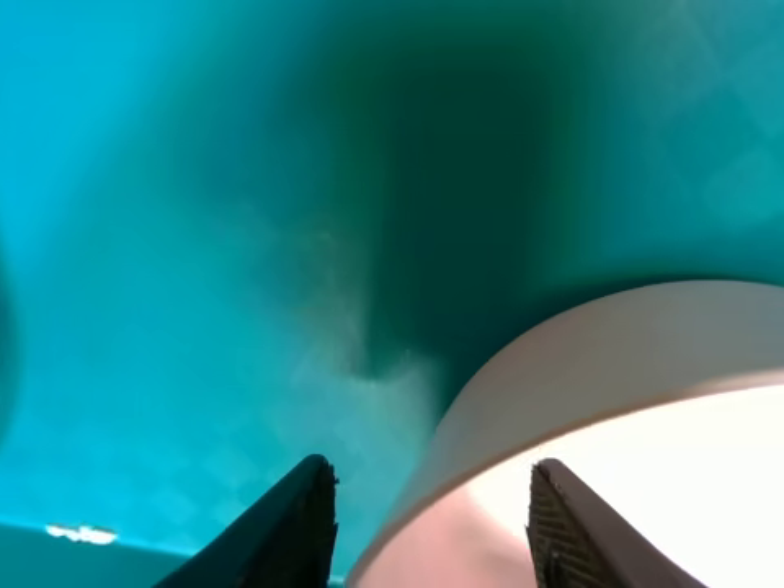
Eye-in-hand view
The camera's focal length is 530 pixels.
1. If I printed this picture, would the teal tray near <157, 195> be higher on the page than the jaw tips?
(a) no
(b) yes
b
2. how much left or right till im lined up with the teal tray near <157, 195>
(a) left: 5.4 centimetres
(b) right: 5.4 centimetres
a
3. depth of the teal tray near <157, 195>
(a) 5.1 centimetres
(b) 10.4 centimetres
b
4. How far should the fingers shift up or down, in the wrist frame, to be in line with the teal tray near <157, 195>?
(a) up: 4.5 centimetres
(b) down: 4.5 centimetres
a
